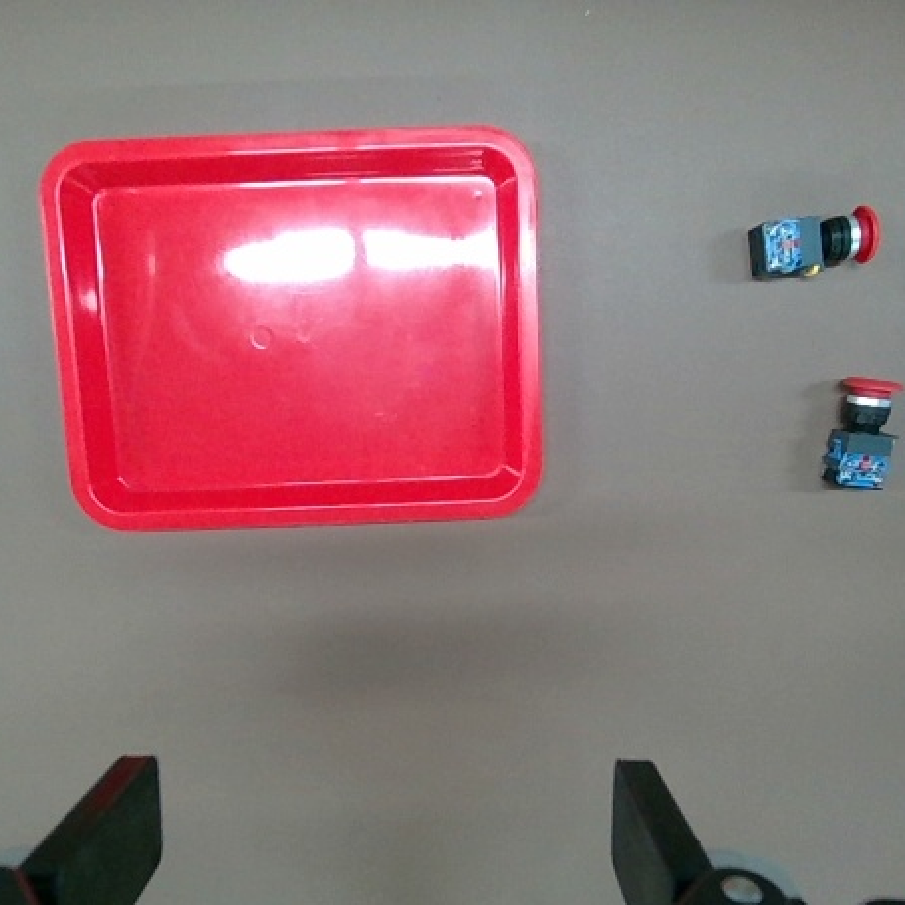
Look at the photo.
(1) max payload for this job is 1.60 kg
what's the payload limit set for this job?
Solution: the payload limit is 1.60 kg.
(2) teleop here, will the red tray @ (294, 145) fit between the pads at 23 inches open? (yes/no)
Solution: Yes
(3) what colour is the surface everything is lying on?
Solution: the surface is grey.
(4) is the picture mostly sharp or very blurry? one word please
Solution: sharp
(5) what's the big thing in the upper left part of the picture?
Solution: it's an empty shallow tray with rounded corners.
